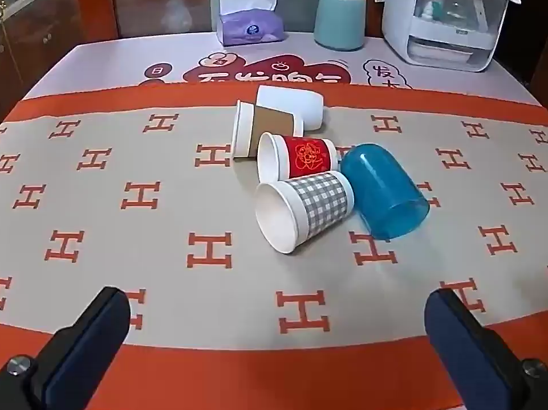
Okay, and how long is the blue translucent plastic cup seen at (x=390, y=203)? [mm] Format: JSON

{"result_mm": 113}

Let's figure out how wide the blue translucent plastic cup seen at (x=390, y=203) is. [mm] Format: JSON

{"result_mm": 65}

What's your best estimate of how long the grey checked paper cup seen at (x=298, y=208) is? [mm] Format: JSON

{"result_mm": 104}

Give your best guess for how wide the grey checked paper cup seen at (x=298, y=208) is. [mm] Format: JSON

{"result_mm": 59}

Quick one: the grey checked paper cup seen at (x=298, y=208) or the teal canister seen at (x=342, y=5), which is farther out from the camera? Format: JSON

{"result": "teal canister"}

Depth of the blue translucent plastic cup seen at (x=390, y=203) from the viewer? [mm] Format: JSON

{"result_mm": 336}

